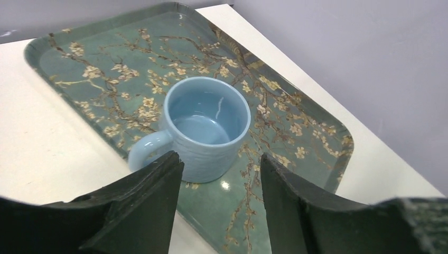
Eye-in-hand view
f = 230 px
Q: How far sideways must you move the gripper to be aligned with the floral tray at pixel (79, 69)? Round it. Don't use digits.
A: left by twenty-one centimetres
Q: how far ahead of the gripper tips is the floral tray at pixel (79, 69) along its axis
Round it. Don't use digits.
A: eighteen centimetres
